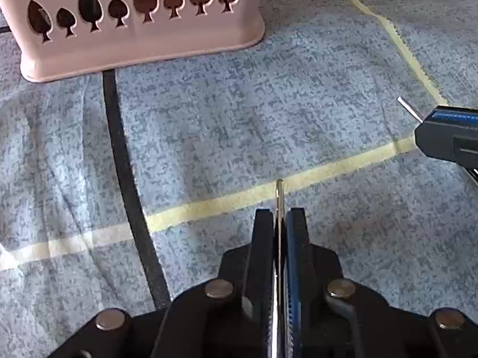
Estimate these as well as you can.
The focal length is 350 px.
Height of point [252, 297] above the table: 42 millimeters
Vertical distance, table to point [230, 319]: 42 millimeters
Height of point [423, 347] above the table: 55 millimeters
